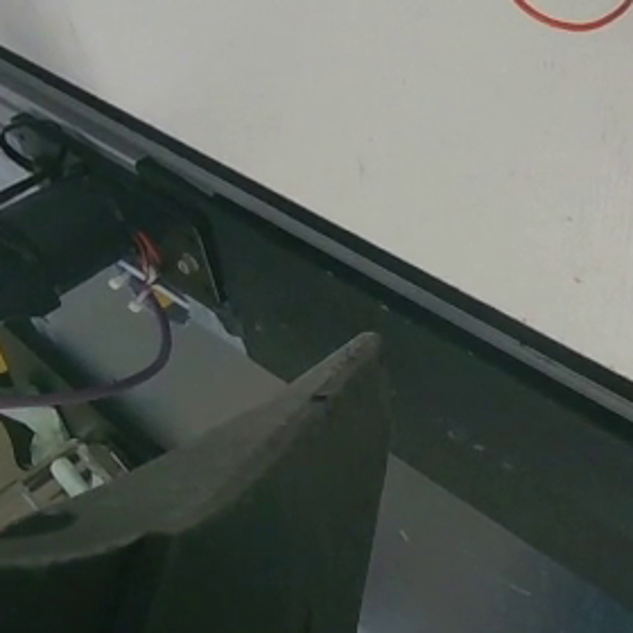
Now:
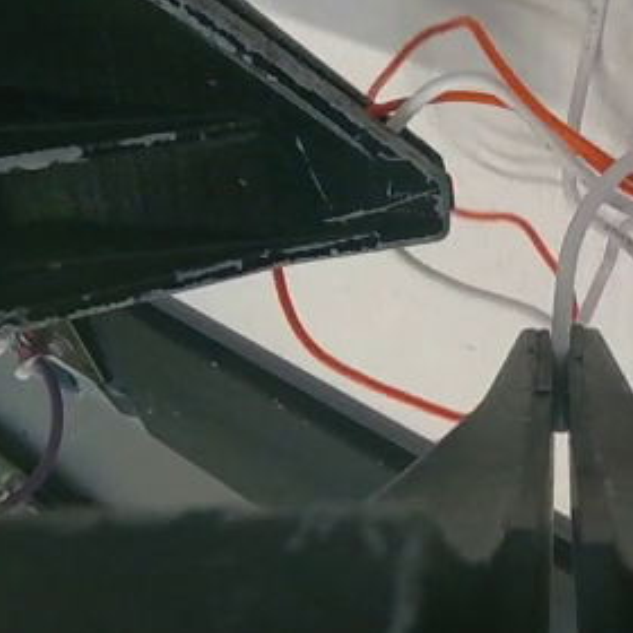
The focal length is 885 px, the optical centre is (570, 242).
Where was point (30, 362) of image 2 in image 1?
[143, 296]
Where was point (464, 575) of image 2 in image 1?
on the gripper
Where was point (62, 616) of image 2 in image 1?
on the gripper
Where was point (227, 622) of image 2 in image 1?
on the gripper
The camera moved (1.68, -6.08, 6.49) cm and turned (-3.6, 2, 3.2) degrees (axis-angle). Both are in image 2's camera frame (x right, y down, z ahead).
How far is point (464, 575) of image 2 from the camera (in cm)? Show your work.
Same point in image 1: it moves with the camera, so can't triangulate
Depth ≈ 4.1 cm
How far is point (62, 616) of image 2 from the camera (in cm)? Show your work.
Same point in image 1: it moves with the camera, so can't triangulate
Depth ≈ 3.2 cm
